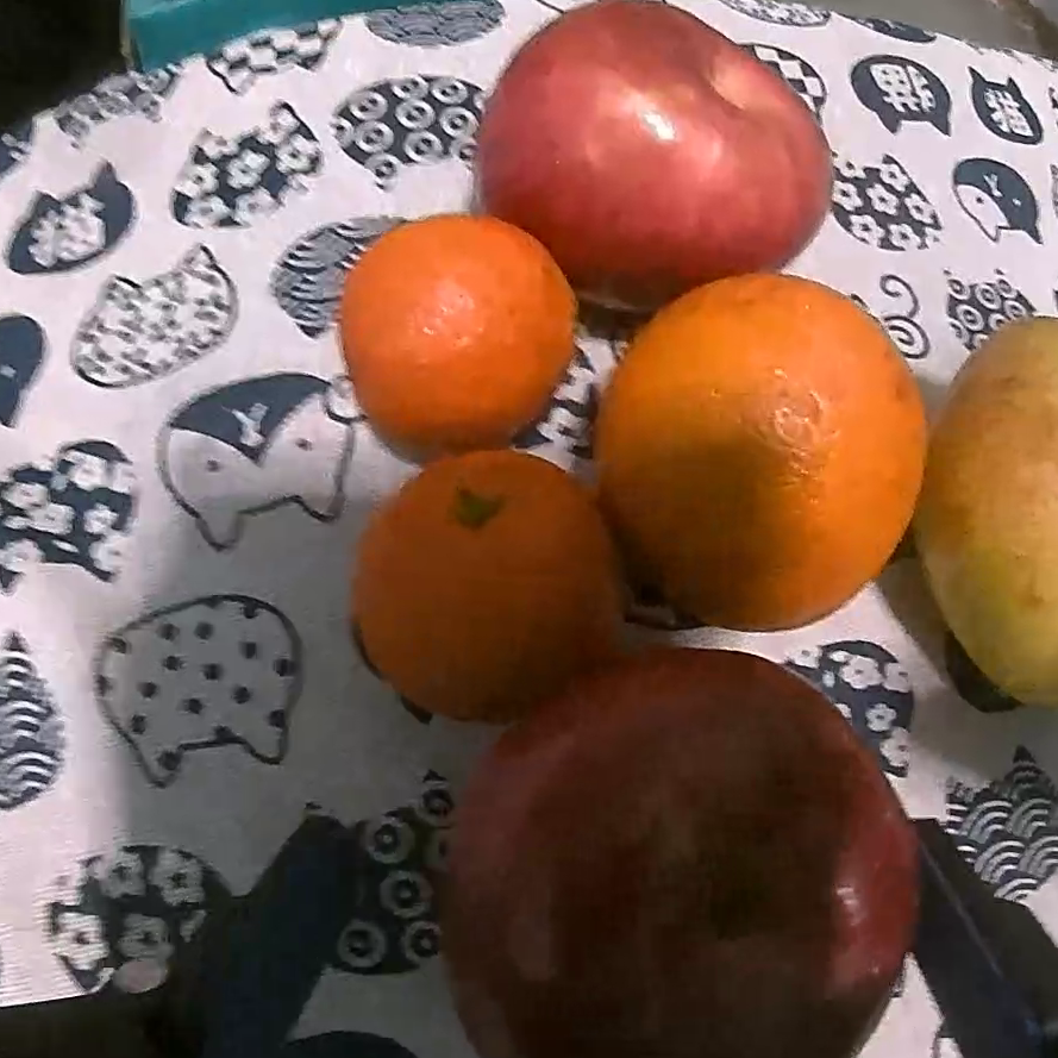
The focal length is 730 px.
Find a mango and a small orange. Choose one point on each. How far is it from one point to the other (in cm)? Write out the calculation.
Mango: at (1052, 511), depth ≈ 11.2 cm
Small orange: at (487, 582), depth ≈ 10.4 cm
Difference in the image plane ≈ 9.7 cm
Depth difference = 11.2 − 10.4 = 0.8 cm
Total distance = √(difference in the image plane² + depth difference²) = √(9.7² + 0.8²) = 9.7 cm
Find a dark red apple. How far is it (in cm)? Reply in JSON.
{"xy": [683, 891], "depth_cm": 7.6}
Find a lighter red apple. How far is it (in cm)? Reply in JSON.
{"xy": [653, 154], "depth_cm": 10.6}
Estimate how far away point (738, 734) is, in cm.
8.5
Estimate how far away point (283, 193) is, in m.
0.144
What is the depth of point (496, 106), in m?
0.113
